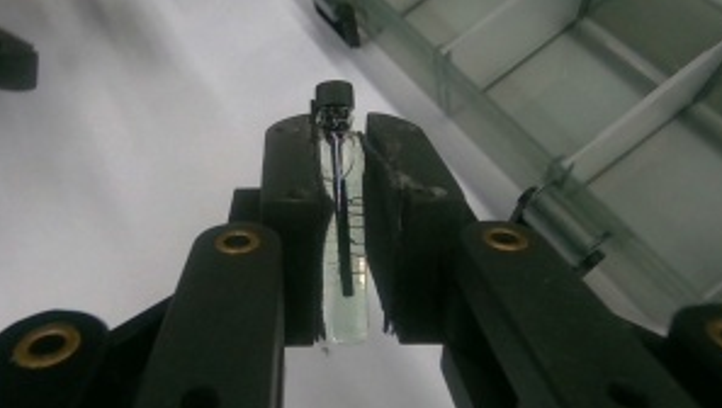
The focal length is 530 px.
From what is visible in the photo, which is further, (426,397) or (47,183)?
(47,183)

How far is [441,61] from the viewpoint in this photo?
0.530ft

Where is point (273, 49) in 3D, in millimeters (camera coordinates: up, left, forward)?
(67, 38, 223)

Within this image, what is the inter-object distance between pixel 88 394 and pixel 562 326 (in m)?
0.051

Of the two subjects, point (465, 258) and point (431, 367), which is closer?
point (465, 258)

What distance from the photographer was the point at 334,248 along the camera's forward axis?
0.298 ft

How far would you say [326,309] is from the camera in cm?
9.1

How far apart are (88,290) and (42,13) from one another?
0.161 metres

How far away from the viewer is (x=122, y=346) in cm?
6.3

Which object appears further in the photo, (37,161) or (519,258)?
(37,161)

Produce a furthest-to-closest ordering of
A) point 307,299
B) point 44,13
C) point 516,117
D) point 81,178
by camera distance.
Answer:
point 44,13
point 81,178
point 516,117
point 307,299

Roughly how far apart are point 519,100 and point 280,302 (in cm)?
15.3

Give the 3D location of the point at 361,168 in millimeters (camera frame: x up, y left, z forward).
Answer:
(6, 0, 92)

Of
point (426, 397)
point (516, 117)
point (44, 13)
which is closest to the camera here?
point (426, 397)

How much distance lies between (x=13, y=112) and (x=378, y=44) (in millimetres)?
182

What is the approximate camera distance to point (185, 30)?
23.6 cm

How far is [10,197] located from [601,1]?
25.3 centimetres

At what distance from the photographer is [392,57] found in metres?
0.201

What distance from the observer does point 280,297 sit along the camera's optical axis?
6.7cm

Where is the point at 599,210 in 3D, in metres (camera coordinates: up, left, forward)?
(-0.001, -0.058, 0.138)

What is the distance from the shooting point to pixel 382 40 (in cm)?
19.4

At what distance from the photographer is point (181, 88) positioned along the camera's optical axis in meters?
0.225

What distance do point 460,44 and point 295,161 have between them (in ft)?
0.308
